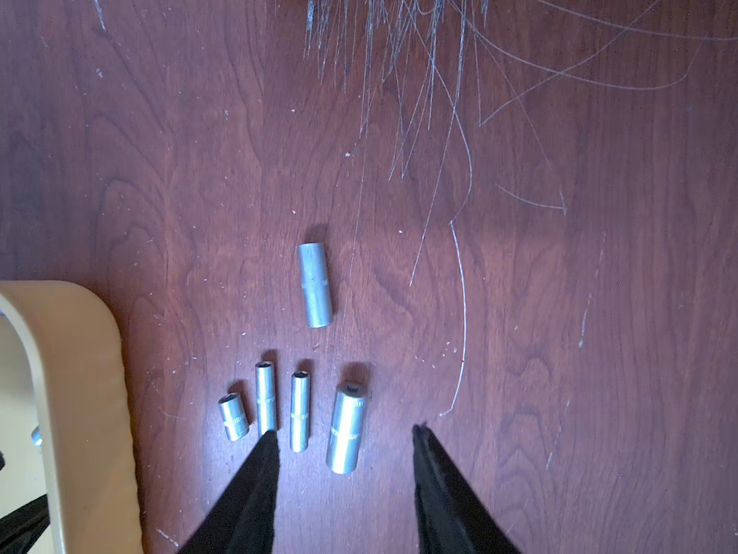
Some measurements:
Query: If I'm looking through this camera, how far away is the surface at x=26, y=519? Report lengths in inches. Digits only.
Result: 6.7
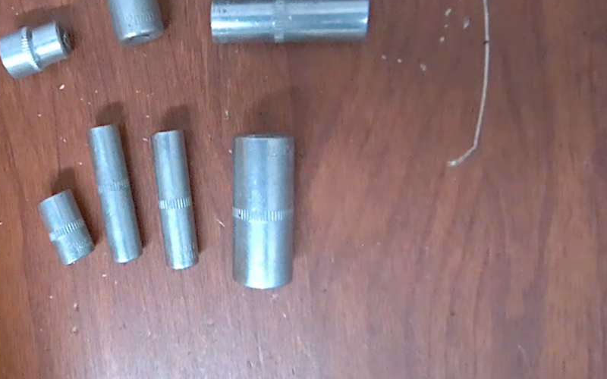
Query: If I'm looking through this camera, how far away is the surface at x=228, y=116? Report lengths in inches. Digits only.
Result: 6.9
